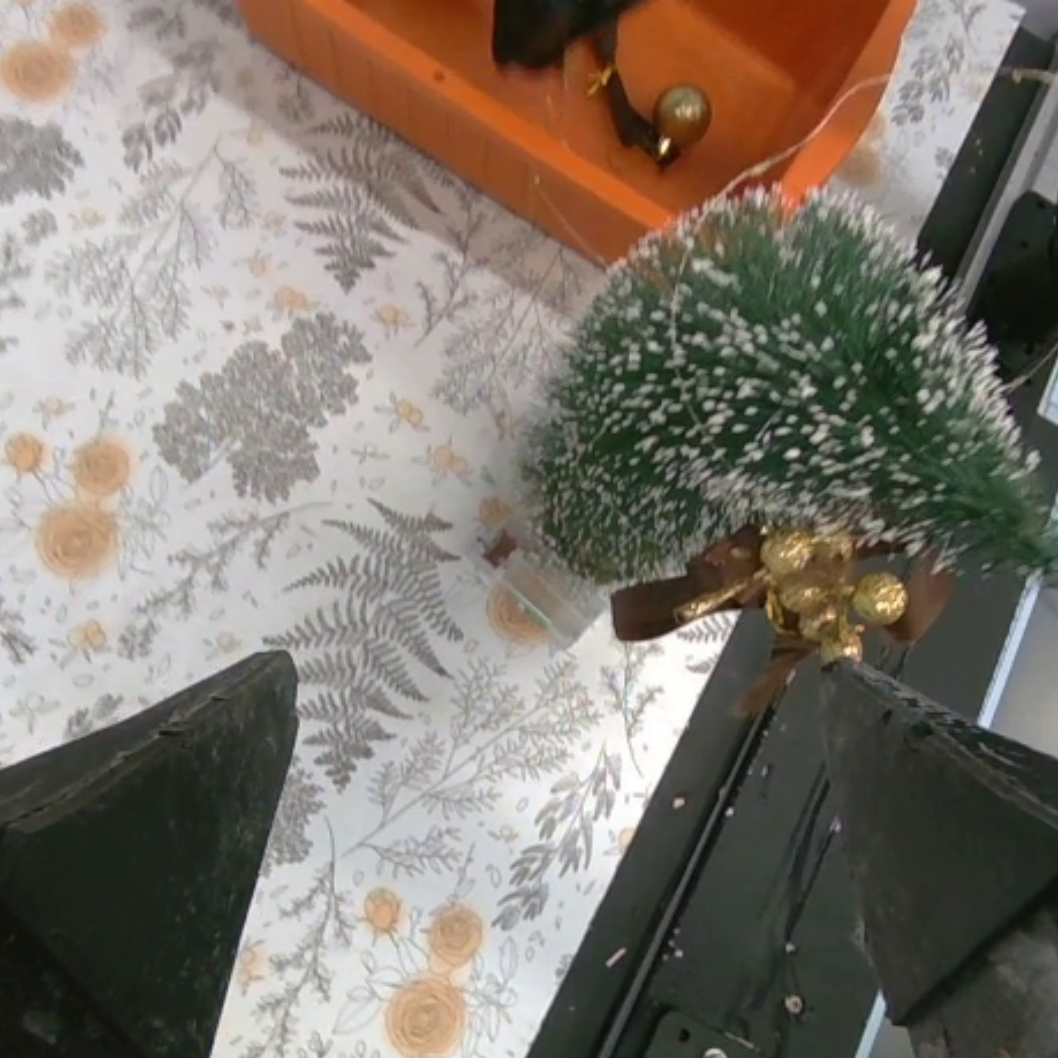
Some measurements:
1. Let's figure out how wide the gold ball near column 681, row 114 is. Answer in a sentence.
The gold ball near column 681, row 114 measures 3.7cm across.
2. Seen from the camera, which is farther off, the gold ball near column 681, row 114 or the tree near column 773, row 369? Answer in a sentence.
When the gold ball near column 681, row 114 and the tree near column 773, row 369 are compared by camera distance, the farther is the gold ball.
